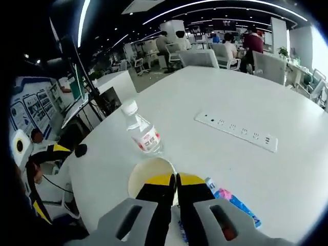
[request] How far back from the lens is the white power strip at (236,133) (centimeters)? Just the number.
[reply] 30.2
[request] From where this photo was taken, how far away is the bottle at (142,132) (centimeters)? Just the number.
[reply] 22.8
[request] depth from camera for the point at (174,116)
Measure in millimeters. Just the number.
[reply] 427
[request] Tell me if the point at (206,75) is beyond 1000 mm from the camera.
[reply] No.
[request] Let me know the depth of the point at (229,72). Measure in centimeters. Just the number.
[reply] 66.1
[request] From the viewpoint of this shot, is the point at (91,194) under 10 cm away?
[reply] No.
